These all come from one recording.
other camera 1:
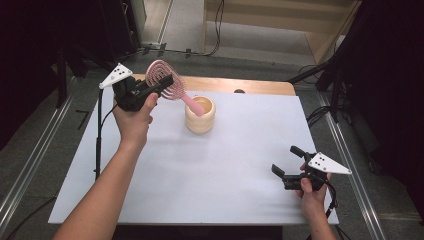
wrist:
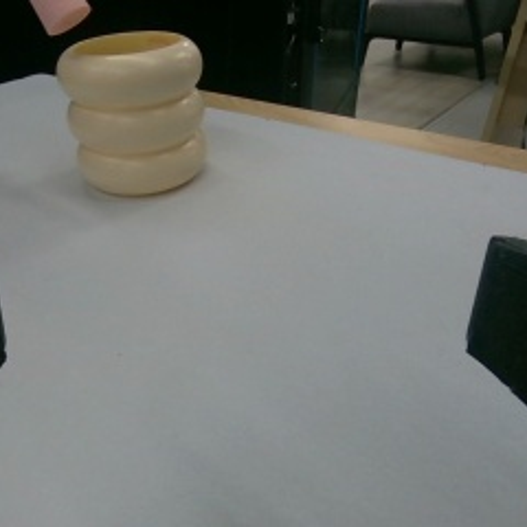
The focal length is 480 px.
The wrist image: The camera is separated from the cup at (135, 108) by 31.8 cm.
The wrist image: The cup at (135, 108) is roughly 9.5 cm across.
